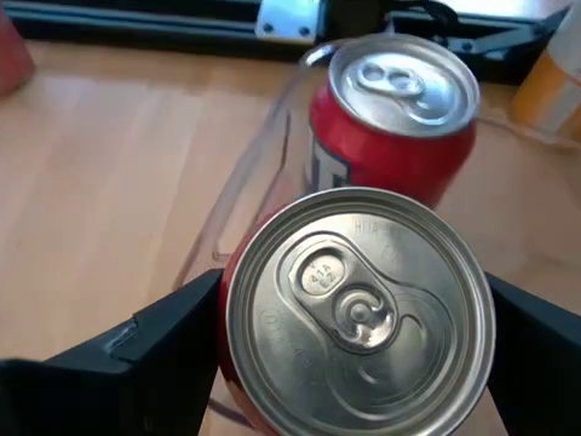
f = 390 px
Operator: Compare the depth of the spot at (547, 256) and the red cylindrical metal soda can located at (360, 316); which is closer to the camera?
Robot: red cylindrical metal soda can located at (360, 316)
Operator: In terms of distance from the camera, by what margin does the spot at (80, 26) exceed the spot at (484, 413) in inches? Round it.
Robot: 5
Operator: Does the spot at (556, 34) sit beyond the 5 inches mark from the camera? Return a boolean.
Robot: True
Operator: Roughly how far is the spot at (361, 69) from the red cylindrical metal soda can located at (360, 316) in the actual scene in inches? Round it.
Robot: 4
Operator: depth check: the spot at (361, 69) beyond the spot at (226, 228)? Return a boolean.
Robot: False
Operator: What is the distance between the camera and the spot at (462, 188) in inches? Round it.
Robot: 10
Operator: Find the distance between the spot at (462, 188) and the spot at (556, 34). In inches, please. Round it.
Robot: 5
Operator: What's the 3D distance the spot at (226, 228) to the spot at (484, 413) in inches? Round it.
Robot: 7
